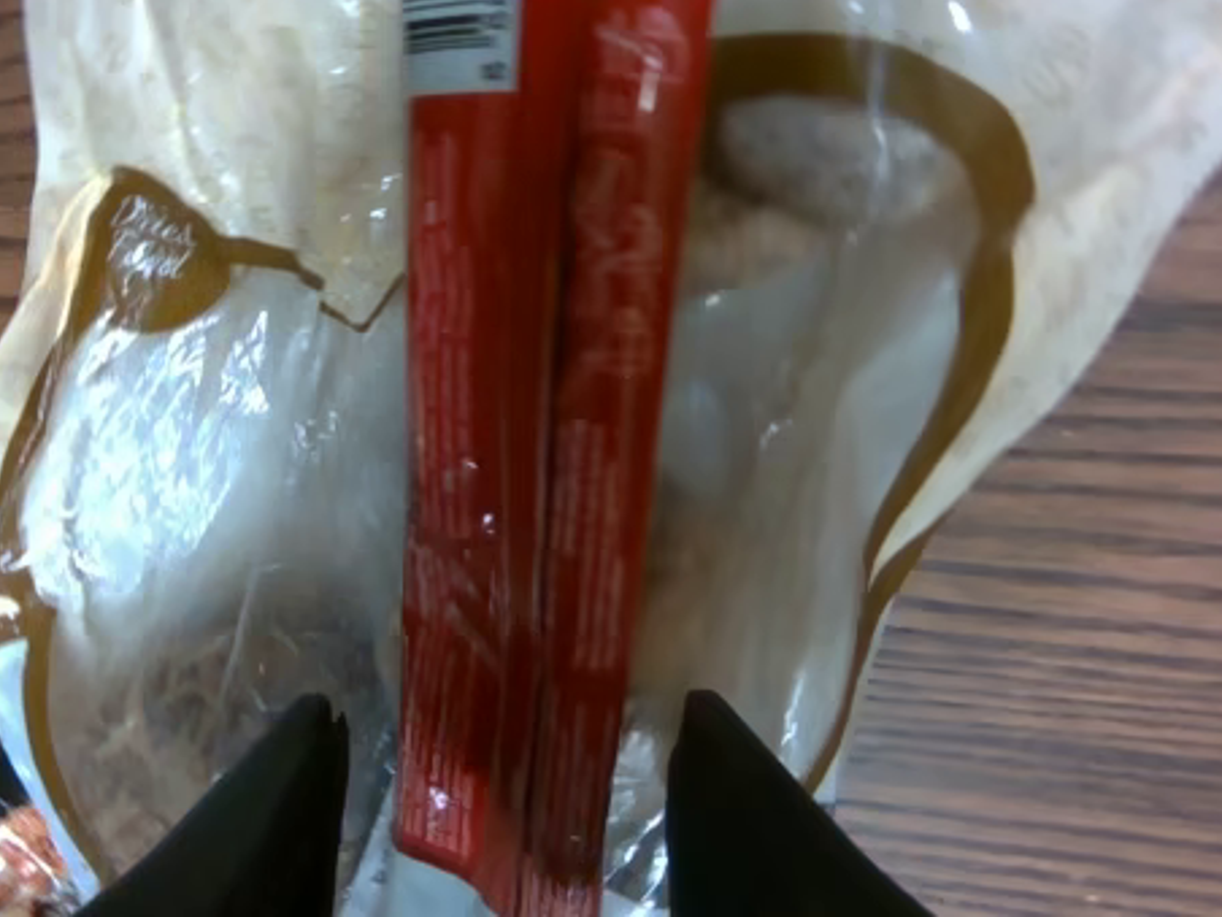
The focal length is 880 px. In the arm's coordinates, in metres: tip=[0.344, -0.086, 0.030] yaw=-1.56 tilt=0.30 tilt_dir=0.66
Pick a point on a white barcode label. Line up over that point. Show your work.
White barcode label: at (474, 41)
Spot straight below the gripper: (483, 743)
Gap right in the picture ~ -0.001 m
Gap up in the picture ~ 0.071 m
Picture right, in the arm's axes = (cos(yaw), sin(yaw)) = (cos(-1.56), sin(-1.56)) = (0.011, -1.000)
Picture up, in the arm's axes = (-sin(yaw), cos(yaw)) = (1.000, 0.011)
Move = gap right * picture right + gap up * picture up = -0.001 * (0.011, -1.000) + 0.071 * (1.000, 0.011) = (0.071, 0.002) m
Goal = tip + move = (0.344, -0.086) + (0.071, 0.002) = (0.415, -0.084) m
Length of the move = sqrt(0.071**2 + 0.002**2) = 0.071 m
Lined up before moving (within 0.02 m)? 0.071 >= 0.02, so no
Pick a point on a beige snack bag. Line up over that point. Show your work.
Beige snack bag: at (985, 101)
Spot straight below the gripper: (483, 743)
Gap right in the picture ~ 0.054 m
Gap up in the picture ~ 0.069 m
Picture right, in the arm's axes = (cos(yaw), sin(yaw)) = (cos(-1.56), sin(-1.56)) = (0.011, -1.000)
Picture up, in the arm's axes = (-sin(yaw), cos(yaw)) = (1.000, 0.011)
Move = gap right * picture right + gap up * picture up = 0.054 * (0.011, -1.000) + 0.069 * (1.000, 0.011) = (0.070, -0.053) m
Goal = tip + move = (0.344, -0.086) + (0.070, -0.053) = (0.414, -0.139) m
Length of the move = sqrt(0.070**2 + (-0.053)**2) = 0.088 m
Lined up before moving (within 0.02 m)? 0.088 >= 0.02, so no
